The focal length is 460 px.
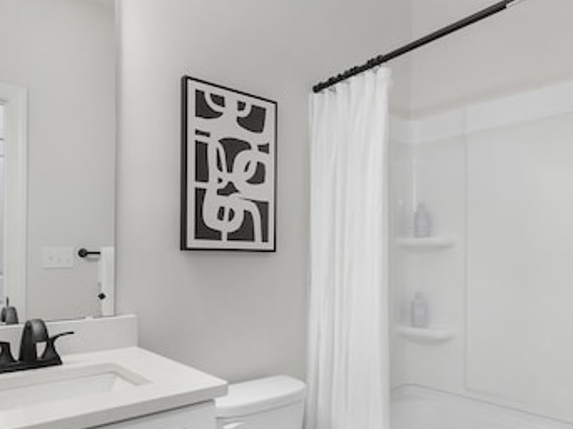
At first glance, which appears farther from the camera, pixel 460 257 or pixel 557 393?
pixel 460 257

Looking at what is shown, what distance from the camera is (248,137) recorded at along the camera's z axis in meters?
1.86

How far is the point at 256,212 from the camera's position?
6.10ft

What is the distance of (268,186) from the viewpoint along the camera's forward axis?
191cm

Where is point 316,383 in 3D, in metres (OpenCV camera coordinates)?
(0.12, 0.70, 1.86)

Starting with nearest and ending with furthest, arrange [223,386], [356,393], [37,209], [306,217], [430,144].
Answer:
1. [223,386]
2. [37,209]
3. [356,393]
4. [306,217]
5. [430,144]

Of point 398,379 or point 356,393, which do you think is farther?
point 398,379

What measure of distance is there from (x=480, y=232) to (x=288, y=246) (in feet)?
3.18

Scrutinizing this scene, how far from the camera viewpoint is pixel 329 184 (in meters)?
1.90

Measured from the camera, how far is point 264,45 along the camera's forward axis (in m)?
1.97

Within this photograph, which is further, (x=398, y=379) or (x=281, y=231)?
(x=398, y=379)

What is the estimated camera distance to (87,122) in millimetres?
1498

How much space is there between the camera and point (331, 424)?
5.77 ft

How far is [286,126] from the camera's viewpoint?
202cm

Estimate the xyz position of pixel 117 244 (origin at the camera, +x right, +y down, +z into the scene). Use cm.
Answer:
(-55, 10, 152)

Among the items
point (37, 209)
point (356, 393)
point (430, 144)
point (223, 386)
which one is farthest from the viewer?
point (430, 144)

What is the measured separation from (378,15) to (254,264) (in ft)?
4.69

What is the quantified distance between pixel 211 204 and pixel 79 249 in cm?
49

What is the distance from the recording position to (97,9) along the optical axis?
60.7 inches

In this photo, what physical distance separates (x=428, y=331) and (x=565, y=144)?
1053 millimetres

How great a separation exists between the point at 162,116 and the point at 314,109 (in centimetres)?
67

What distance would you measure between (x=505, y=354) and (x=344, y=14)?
174cm

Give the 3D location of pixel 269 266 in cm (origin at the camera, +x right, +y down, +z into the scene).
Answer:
(-7, 22, 192)
